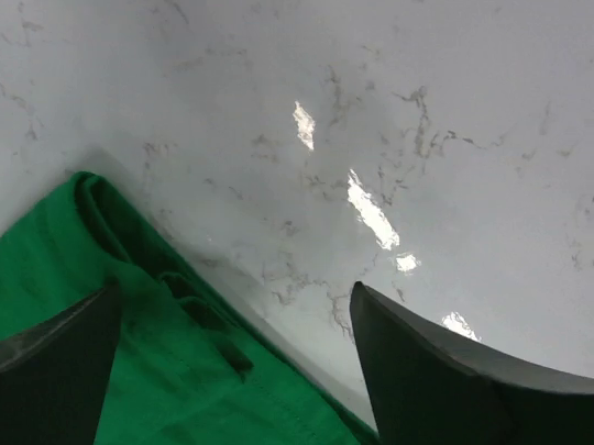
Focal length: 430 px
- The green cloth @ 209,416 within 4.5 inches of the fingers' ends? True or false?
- True.
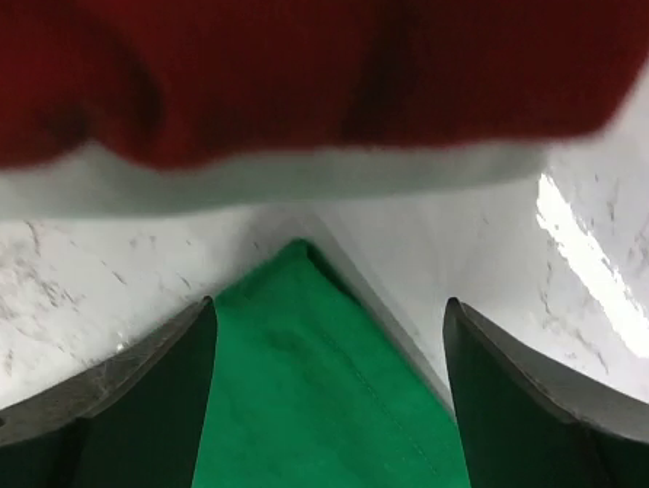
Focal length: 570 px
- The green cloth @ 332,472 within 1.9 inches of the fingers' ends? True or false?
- False.
